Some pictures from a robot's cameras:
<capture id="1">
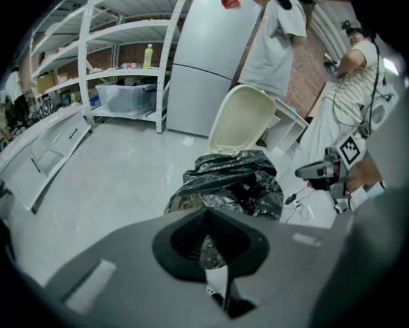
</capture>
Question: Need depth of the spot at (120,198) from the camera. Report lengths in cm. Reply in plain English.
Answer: From the viewpoint of this photo, the spot at (120,198) is 48.2 cm away.

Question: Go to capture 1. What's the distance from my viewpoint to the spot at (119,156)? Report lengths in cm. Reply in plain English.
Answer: Relative to the camera, the spot at (119,156) sits at a depth of 65.8 cm.

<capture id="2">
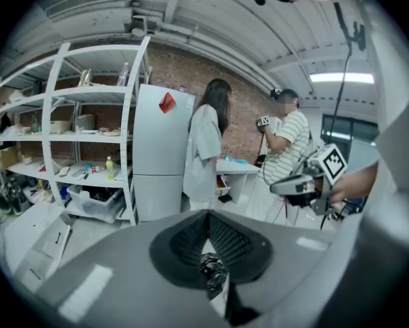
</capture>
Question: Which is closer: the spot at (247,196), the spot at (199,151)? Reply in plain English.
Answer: When the spot at (247,196) and the spot at (199,151) are compared by distance to the camera, the closer is the spot at (199,151).

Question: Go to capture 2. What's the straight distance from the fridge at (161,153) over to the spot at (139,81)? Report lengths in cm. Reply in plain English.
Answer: The actual distance between the fridge at (161,153) and the spot at (139,81) is close to 114.9 cm.

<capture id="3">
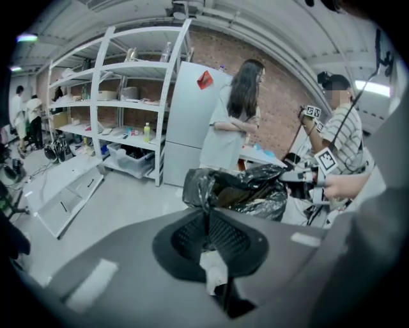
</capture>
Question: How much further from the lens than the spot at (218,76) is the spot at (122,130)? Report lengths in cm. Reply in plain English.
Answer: The depth of the spot at (122,130) minus the depth of the spot at (218,76) comes out to 35.8 cm.

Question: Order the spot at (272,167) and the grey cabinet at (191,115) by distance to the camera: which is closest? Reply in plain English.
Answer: Looking at the spot at (272,167) and the grey cabinet at (191,115), what sits nearer the lens is the spot at (272,167).

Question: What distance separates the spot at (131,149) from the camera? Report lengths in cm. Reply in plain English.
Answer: The depth of the spot at (131,149) is 113.5 cm.

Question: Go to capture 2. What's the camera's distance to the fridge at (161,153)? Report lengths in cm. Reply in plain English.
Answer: The fridge at (161,153) sits 94.4 cm from the camera.

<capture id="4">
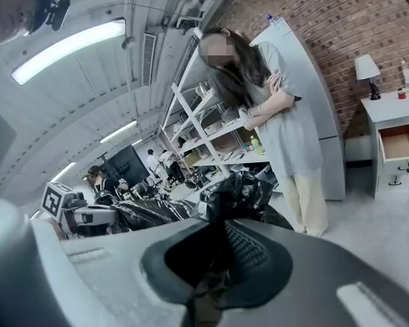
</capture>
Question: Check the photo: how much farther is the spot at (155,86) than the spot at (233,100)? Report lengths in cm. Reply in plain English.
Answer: With the spot at (233,100) set to zero depth, the spot at (155,86) sits at 235.9 cm.

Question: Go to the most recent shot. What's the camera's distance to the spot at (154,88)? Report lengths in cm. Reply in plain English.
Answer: The photo places the spot at (154,88) at a depth of 299.8 cm.

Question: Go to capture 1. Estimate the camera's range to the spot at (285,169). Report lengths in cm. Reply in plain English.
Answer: The estimated depth of the spot at (285,169) from the camera is 131.5 cm.

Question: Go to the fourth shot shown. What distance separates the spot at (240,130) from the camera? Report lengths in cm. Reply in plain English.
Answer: From where the picture was taken, the spot at (240,130) is about 202.9 cm away.

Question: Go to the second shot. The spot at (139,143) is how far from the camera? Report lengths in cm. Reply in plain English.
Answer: From the lens, the spot at (139,143) is about 83.0 cm away.

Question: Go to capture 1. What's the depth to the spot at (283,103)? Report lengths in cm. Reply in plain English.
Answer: Measured from the camera, the spot at (283,103) is 83.9 cm away.

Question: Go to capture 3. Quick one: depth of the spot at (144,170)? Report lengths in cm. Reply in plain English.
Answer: As far as I can tell, the spot at (144,170) is 114.0 cm from the camera.

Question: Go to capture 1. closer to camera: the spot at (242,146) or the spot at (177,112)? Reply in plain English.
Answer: Comparing the spot at (242,146) and the spot at (177,112), the smaller distance from the camera belongs to the spot at (242,146).

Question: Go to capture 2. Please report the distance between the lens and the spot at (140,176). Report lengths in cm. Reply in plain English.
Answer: Looking through the camera, the spot at (140,176) is about 91.8 cm away.

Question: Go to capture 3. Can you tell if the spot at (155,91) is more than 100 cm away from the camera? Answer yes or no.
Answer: yes

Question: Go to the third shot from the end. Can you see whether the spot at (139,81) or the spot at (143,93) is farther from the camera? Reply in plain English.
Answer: Ranking the spot at (139,81) and the spot at (143,93) by depth, the farther comes out as the spot at (139,81).

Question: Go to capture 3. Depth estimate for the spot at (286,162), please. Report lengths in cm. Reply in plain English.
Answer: Looking through the camera, the spot at (286,162) is about 197.9 cm away.

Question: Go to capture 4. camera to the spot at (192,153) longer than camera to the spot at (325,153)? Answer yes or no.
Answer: yes

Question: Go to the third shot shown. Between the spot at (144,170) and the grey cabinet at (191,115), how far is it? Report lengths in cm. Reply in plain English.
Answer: The grey cabinet at (191,115) and the spot at (144,170) sit about 91.3 cm from each other.

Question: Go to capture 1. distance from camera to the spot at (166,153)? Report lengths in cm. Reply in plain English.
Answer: The spot at (166,153) sits 83.1 cm from the camera.

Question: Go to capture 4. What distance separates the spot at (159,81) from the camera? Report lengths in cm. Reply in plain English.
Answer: The spot at (159,81) appears at a camera distance of 225.5 cm.

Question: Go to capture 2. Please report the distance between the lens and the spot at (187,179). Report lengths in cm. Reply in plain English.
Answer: The spot at (187,179) lies at roughly 73.9 cm from the camera.

